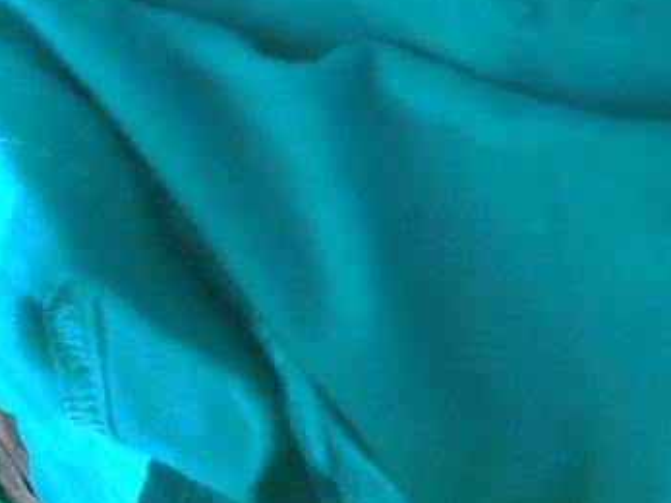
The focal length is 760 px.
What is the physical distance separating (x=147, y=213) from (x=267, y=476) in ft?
0.101

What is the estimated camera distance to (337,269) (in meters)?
0.069

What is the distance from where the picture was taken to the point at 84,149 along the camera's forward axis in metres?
0.079

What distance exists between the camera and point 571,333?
61 mm

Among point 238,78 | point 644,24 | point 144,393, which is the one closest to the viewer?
point 644,24

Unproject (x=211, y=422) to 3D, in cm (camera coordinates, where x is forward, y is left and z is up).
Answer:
(8.5, 1.4, -1.9)

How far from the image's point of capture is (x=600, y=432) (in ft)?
0.206

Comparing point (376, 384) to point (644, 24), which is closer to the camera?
point (644, 24)

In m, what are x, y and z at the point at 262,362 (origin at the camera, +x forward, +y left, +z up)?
(0.081, 0.008, -0.012)

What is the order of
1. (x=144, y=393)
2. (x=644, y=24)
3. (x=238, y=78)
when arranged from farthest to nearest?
1. (x=144, y=393)
2. (x=238, y=78)
3. (x=644, y=24)

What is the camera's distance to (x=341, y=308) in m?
0.070

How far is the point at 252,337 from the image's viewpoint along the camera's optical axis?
81 millimetres

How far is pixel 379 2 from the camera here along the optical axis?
6.3 cm

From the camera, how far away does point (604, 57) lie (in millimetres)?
51

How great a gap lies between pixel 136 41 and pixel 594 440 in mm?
56

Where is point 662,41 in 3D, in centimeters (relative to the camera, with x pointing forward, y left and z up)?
(4.8, -2.1, 1.3)

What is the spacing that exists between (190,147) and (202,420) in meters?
0.032

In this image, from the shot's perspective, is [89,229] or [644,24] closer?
[644,24]

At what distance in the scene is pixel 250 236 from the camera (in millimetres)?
73

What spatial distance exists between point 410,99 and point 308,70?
10mm
